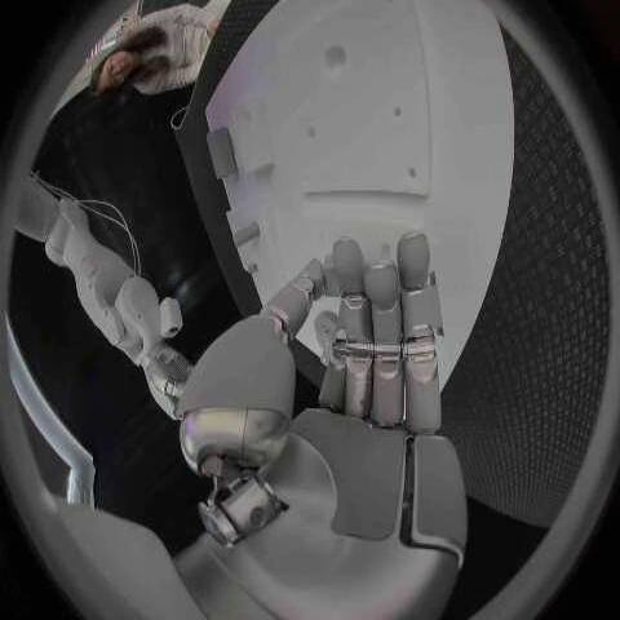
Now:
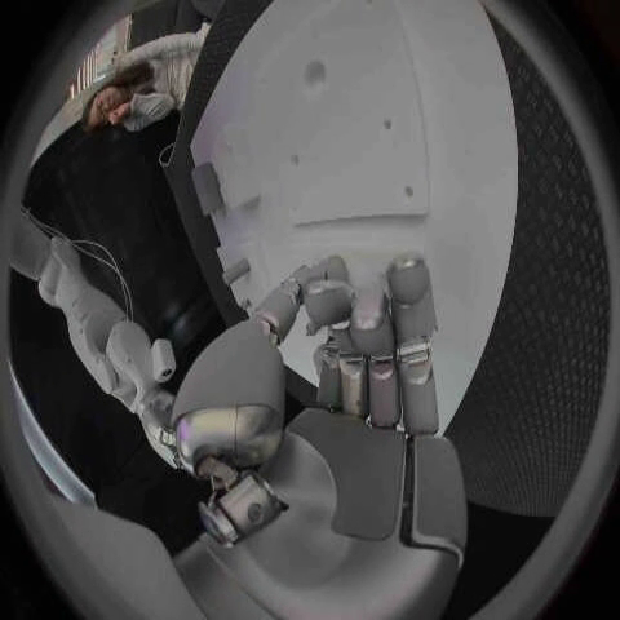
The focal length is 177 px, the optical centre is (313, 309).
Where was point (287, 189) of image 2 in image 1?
[301, 159]
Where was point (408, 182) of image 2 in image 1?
[412, 164]
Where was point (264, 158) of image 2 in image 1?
[280, 128]
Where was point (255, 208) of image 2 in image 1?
[268, 175]
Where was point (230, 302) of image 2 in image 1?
[237, 265]
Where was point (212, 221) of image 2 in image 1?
[223, 185]
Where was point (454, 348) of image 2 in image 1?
[446, 325]
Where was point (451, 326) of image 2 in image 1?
[445, 303]
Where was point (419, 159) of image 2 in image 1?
[424, 146]
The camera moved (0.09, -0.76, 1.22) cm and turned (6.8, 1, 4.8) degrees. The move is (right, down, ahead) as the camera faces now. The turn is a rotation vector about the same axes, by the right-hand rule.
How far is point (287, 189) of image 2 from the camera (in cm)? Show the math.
In image 1: (301, 159)
Lens distortion: too large to triangulate
Estimated depth ~ 13.3 cm
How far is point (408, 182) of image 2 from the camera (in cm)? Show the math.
In image 1: (412, 164)
Lens distortion: too large to triangulate
Estimated depth ~ 7.6 cm
